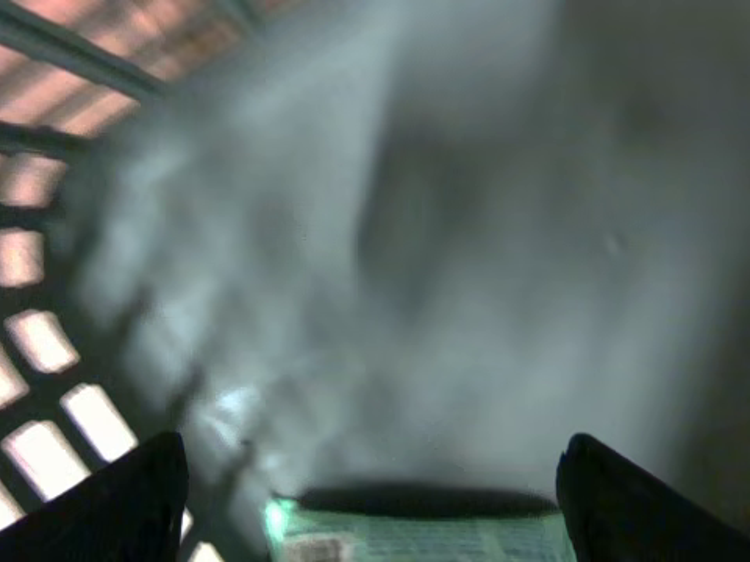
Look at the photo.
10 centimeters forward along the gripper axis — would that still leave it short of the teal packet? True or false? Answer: false
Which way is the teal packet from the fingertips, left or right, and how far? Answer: left by 2.0 centimeters
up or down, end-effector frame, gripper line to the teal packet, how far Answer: down by 9.2 centimeters
